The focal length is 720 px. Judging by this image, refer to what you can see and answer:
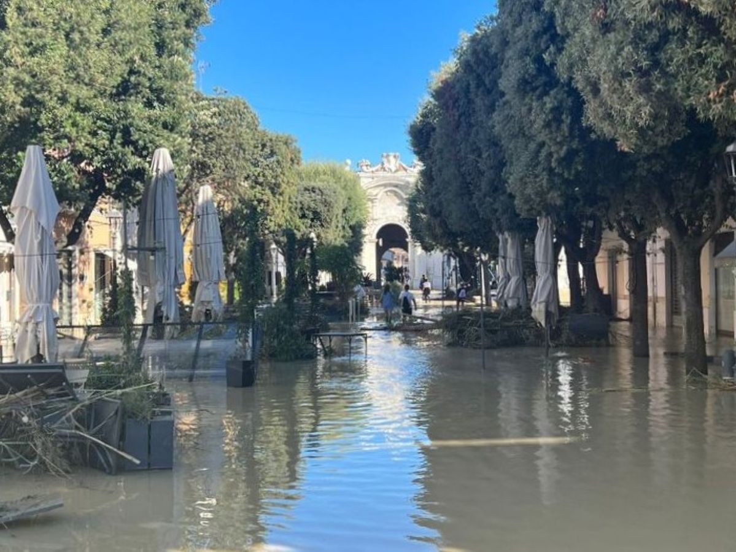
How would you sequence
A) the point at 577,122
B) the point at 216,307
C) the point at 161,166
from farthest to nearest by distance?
the point at 216,307 > the point at 161,166 > the point at 577,122

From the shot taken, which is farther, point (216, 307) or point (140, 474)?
point (216, 307)

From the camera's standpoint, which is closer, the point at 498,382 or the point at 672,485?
the point at 672,485

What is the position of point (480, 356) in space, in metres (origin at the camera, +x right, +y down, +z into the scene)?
(2.56, 1.83, 16.30)

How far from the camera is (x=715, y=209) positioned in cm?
1146

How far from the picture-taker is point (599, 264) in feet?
104

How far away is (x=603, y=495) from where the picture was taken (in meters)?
5.75

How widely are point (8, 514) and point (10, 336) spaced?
1227cm

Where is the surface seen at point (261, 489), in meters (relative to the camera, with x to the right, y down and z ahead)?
(-0.91, 1.81, 6.08)

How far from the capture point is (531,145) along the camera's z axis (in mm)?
12124

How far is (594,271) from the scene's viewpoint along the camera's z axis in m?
19.9

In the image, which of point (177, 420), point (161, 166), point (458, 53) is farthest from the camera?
point (458, 53)

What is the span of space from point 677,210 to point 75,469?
9.84m

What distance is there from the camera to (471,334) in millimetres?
18343

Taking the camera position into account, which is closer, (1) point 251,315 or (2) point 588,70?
(2) point 588,70

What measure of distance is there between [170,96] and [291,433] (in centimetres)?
1036

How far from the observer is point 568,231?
19.1 metres

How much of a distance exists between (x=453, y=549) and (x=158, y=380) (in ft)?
15.5

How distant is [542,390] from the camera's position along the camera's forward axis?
36.6ft

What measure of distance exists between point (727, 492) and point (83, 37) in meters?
13.2

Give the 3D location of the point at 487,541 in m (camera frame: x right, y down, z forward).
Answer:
(0.80, 1.78, 4.81)

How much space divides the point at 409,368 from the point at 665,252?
13.0 m

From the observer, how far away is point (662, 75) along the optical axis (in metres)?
8.68
